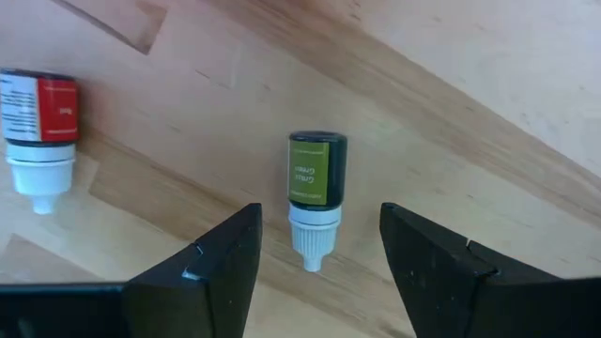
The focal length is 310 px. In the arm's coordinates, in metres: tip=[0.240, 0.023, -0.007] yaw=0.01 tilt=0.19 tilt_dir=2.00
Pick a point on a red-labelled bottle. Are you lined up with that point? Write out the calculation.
Red-labelled bottle: pixel (40, 111)
Spot straight below the gripper: (329, 220)
Gap right in the image ≈ -0.089 m
Gap up in the image ≈ 0.038 m
Image right, in the arm's axes = (cos(yaw), sin(yaw)) = (cos(0.01), sin(0.01)) = (1.000, 0.010)
Image up, in the arm's axes = (-sin(yaw), cos(yaw)) = (-0.010, 1.000)
Move = gap right × image right + gap up × image up = -0.089 × (1.000, 0.010) + 0.038 × (-0.010, 1.000) = (-0.089, 0.037) m
Goal = tip + move = (0.240, 0.023) + (-0.089, 0.037) = (0.151, 0.060) m
Distance to move = √((-0.089)² + 0.037²) = 0.096 m
Lined up (within 0.02 m)? 0.096 ≥ 0.02, so no
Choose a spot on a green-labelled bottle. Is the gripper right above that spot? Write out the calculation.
Green-labelled bottle: pixel (316, 178)
Spot straight below the gripper: (329, 220)
Gap right in the image ≈ -0.004 m
Gap up in the image ≈ 0.018 m
Image right, in the arm's axes = (cos(yaw), sin(yaw)) = (cos(0.01), sin(0.01)) = (1.000, 0.010)
Image up, in the arm's axes = (-sin(yaw), cos(yaw)) = (-0.010, 1.000)
Move = gap right × image right + gap up × image up = -0.004 × (1.000, 0.010) + 0.018 × (-0.010, 1.000) = (-0.004, 0.018) m
Goal = tip + move = (0.240, 0.023) + (-0.004, 0.018) = (0.236, 0.041) m
Distance to move = √((-0.004)² + 0.018²) = 0.018 m
Lined up (within 0.02 m)? 0.018 < 0.02, so yes
